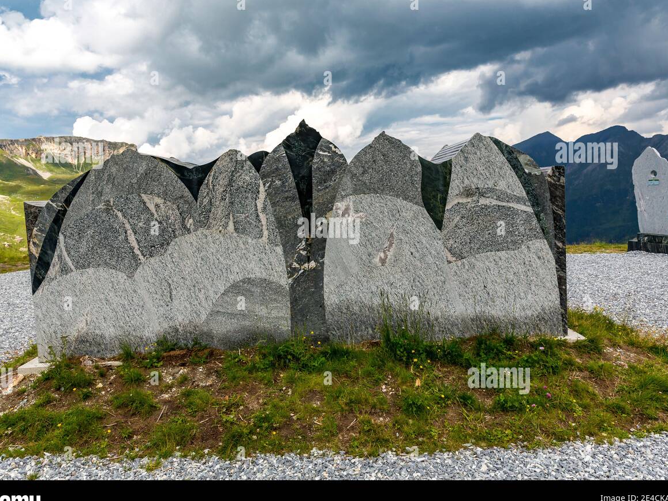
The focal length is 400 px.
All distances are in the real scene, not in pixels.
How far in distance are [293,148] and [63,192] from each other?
14.2 ft

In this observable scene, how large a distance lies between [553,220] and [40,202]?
31.0 feet

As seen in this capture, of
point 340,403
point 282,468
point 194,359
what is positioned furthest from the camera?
point 194,359

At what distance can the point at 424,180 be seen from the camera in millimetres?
6957

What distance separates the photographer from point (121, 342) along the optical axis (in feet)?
23.2

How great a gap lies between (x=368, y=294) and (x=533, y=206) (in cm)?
327

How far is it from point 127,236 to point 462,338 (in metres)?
6.17

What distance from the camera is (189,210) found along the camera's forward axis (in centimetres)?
706

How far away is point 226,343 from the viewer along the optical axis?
6965 mm

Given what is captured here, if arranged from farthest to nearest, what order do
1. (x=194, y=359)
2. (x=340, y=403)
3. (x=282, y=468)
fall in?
(x=194, y=359) > (x=340, y=403) > (x=282, y=468)

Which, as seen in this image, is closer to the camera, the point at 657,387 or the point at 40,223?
the point at 657,387

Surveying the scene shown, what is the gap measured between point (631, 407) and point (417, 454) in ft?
10.5

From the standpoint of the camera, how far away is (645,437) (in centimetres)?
482

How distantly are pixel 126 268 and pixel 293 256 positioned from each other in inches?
120

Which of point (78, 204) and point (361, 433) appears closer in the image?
point (361, 433)

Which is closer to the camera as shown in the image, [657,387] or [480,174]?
[657,387]

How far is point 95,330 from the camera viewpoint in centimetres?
710

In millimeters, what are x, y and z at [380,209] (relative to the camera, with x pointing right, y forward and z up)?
(789, 6854, 697)

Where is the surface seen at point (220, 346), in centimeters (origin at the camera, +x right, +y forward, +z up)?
(-200, 697, -169)

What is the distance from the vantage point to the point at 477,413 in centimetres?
516

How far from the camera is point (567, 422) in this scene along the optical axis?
505cm

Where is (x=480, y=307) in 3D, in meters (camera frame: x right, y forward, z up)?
(2.53, 6.91, -0.98)

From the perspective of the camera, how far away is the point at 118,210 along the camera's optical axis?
7.11 metres
